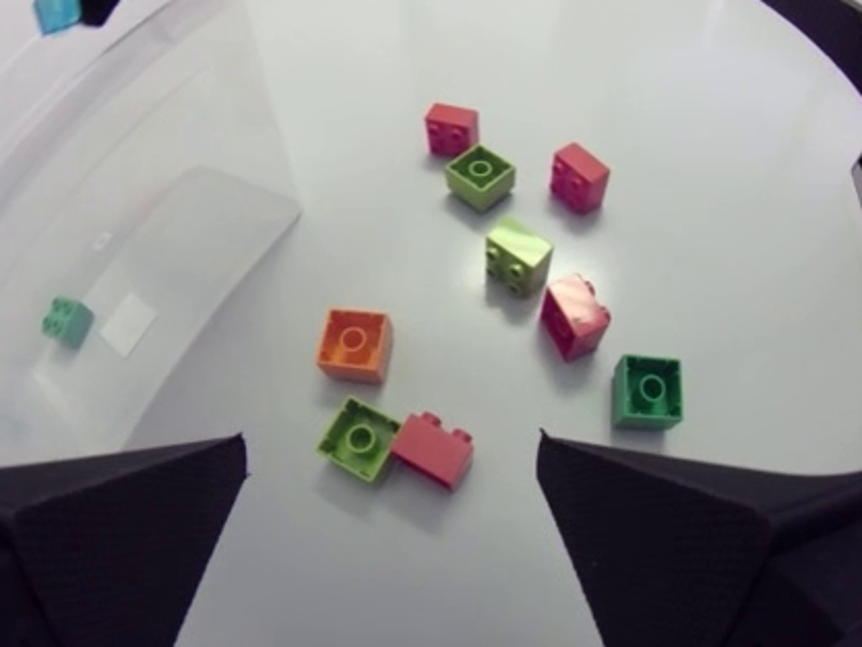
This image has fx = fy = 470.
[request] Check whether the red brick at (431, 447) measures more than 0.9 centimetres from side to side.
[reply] yes
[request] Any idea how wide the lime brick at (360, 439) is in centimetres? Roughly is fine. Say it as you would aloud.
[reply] three centimetres
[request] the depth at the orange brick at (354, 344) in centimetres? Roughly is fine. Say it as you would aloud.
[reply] twenty-four centimetres
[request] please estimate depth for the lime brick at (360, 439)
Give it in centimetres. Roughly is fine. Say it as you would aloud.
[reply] twenty-two centimetres
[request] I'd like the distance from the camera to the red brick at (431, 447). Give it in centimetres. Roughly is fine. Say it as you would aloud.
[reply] nineteen centimetres
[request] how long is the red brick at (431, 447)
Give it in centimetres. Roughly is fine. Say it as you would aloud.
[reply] three centimetres
